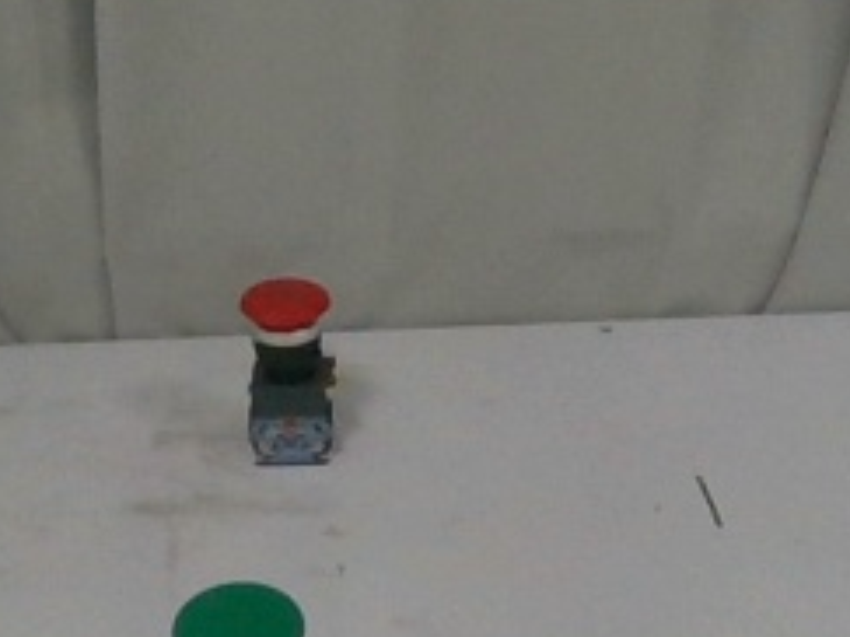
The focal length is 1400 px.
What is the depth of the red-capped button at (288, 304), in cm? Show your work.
True size ≈ 3.6 cm
Edges: (243, 304), (330, 304)
Size in pixels = 330 - 243 = 87 px
Depth = focal length · true size / size in pixels = 1400 · 3.6 / 87 = 57.9 cm
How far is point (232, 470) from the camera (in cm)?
61.1
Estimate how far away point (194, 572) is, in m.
0.550
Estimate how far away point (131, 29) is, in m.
0.604
